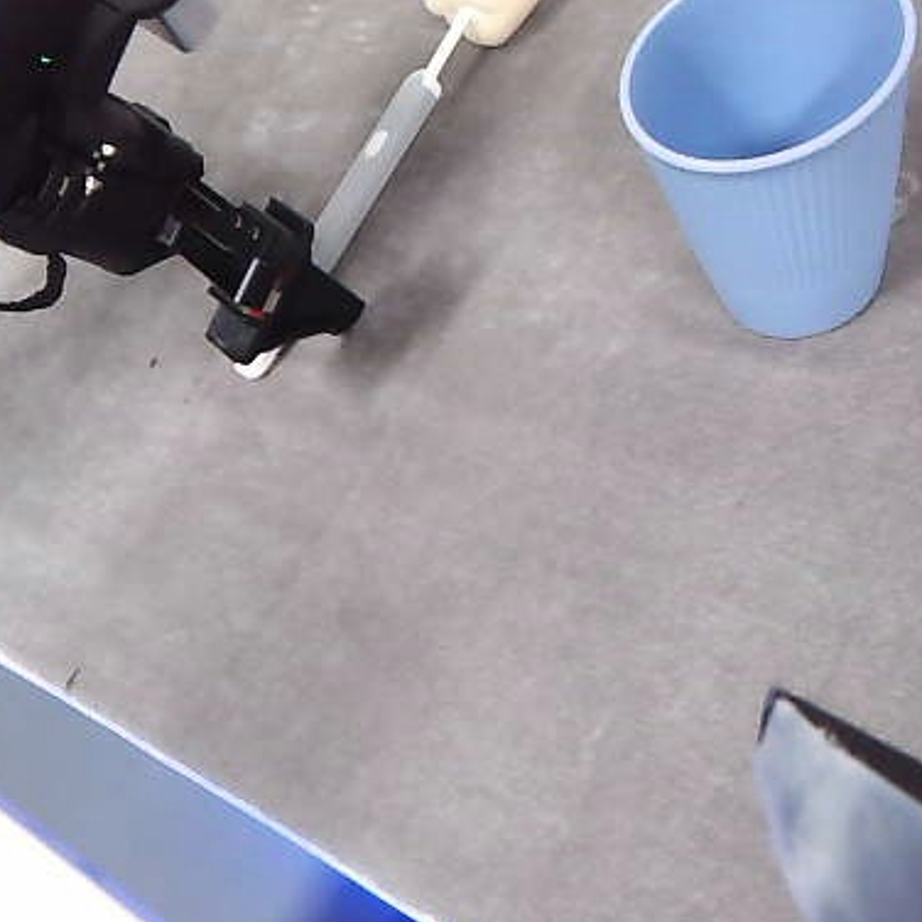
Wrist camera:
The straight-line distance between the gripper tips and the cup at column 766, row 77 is 11.6 inches.
